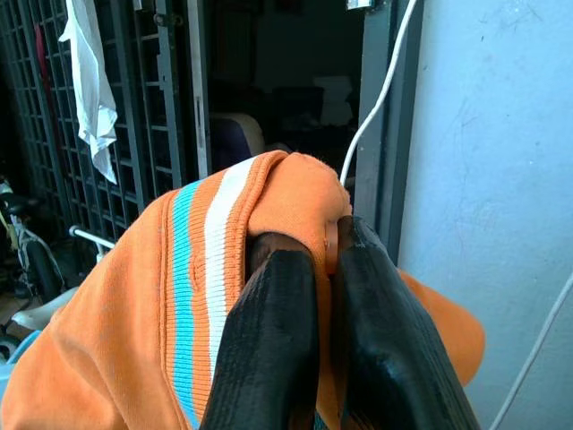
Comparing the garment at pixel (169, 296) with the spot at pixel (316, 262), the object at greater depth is the garment at pixel (169, 296).
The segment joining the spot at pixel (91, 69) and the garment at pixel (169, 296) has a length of one hundred nine centimetres.
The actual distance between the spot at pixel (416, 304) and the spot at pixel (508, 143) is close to fifty-eight centimetres.
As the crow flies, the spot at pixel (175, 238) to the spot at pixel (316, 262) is four centimetres.
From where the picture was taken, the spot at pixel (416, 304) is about six centimetres away.
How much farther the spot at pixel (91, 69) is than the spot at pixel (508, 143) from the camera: forty-four centimetres.
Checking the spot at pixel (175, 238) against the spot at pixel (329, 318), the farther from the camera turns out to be the spot at pixel (175, 238).
